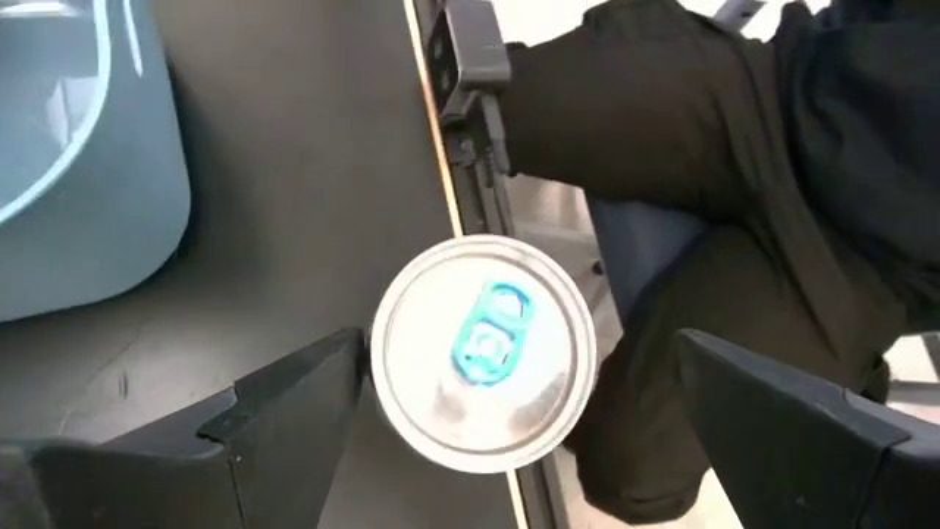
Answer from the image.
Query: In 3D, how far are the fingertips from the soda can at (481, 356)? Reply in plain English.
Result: From the end effector fingertips to the soda can at (481, 356) it is 12 millimeters.
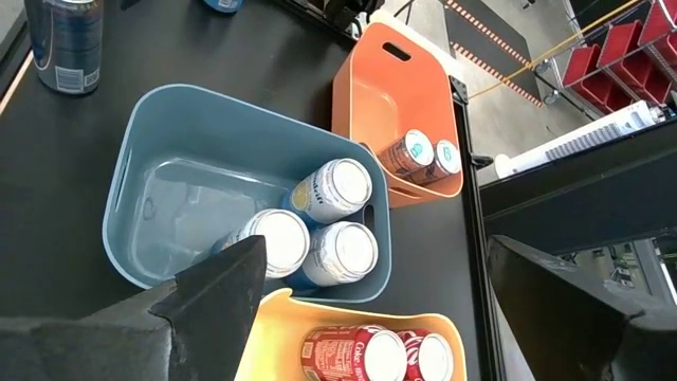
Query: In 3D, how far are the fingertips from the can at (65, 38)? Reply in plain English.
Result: From the end effector fingertips to the can at (65, 38) it is 352 millimeters.
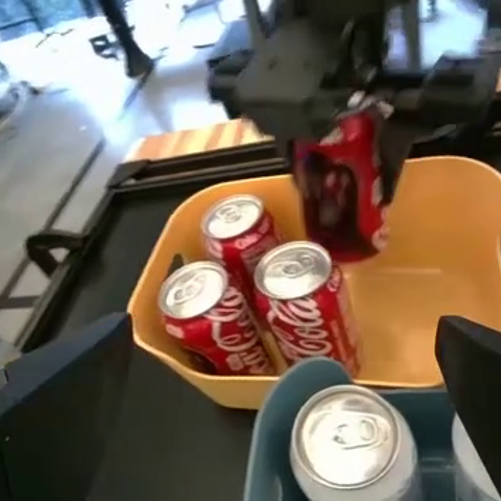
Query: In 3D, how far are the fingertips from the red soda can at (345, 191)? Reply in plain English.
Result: From the end effector fingertips to the red soda can at (345, 191) it is 212 millimeters.
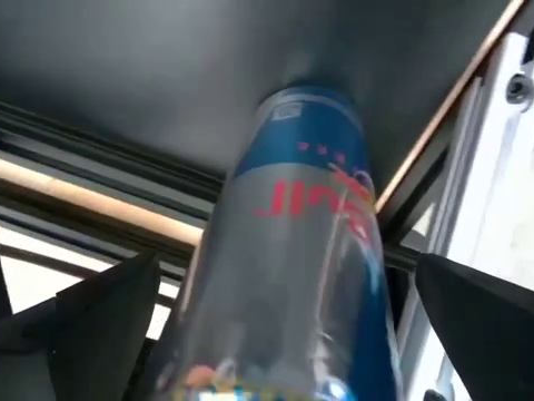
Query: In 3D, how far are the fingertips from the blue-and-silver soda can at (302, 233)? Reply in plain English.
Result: From the end effector fingertips to the blue-and-silver soda can at (302, 233) it is 28 millimeters.
